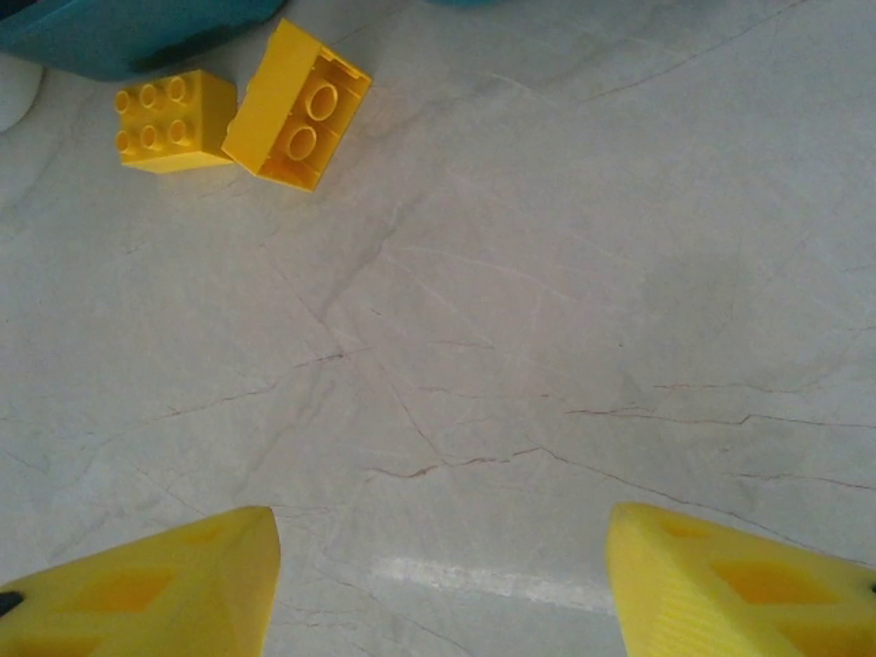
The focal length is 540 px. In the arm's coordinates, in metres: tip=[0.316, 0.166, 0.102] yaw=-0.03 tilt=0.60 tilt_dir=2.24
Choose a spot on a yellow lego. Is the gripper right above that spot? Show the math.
Yellow lego: pixel (305, 92)
Where the gripper would land: (551, 432)
Error right in the picture ≈ -0.073 m
Error up in the picture ≈ 0.114 m
Picture right, in the arm's axes = (cos(yaw), sin(yaw)) = (cos(-0.03), sin(-0.03)) = (1.000, -0.030)
Picture up, in the arm's axes = (-sin(yaw), cos(yaw)) = (0.030, 1.000)
Move = error right × picture right + error up × picture up = -0.073 × (1.000, -0.030) + 0.114 × (0.030, 1.000) = (-0.070, 0.116) m
Goal = tip + move = (0.316, 0.166) + (-0.070, 0.116) = (0.246, 0.282) m
Length of the move = √((-0.070)² + 0.116²) = 0.135 m
Lined up (within 0.02 m)? 0.135 ≥ 0.02, so no
